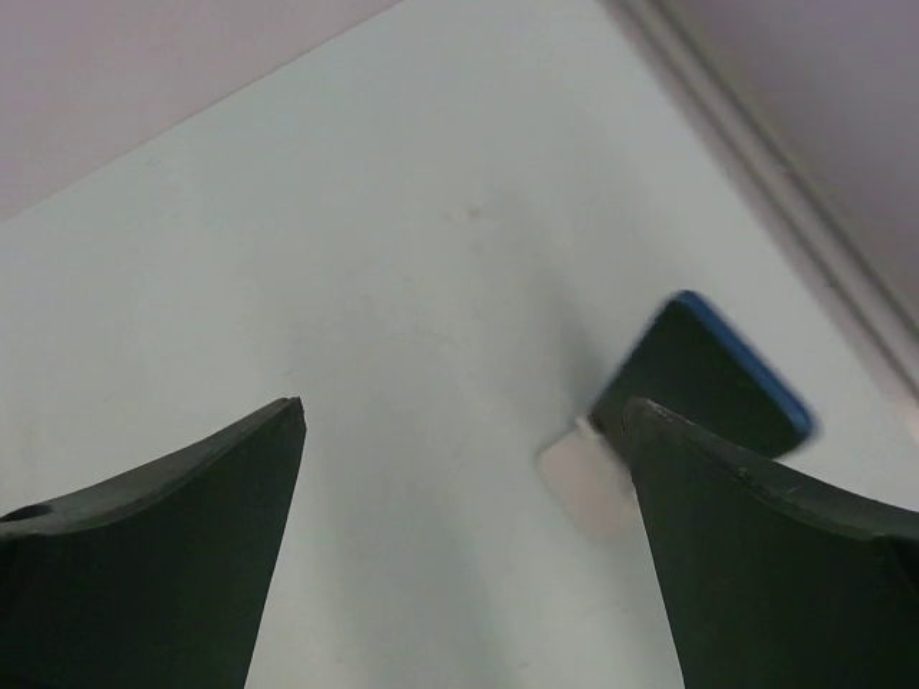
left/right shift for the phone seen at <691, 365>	Right 9.3 cm.
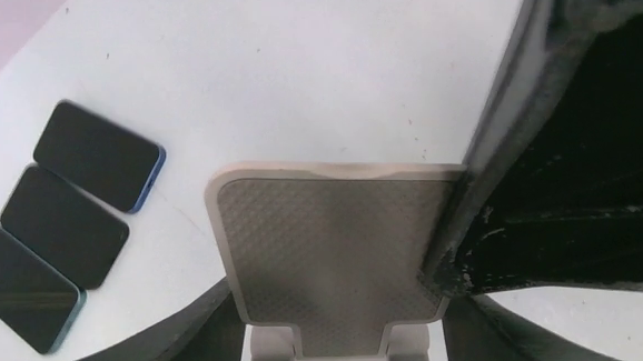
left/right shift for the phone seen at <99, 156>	Left 24.7 cm.
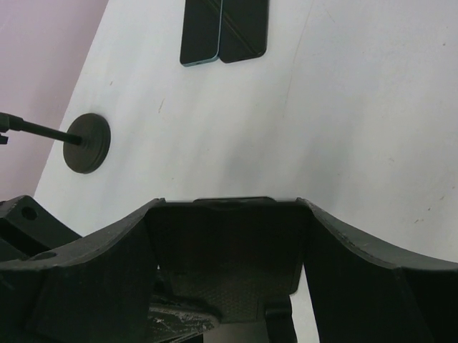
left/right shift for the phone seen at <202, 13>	Left 4.5 cm.
